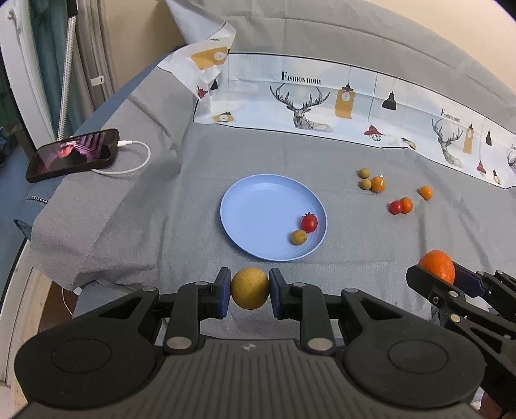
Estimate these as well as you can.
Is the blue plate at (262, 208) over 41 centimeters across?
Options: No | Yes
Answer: No
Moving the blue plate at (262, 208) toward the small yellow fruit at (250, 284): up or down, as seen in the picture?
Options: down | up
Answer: down
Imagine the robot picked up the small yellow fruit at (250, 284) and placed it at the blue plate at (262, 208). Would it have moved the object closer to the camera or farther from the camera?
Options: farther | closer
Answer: farther
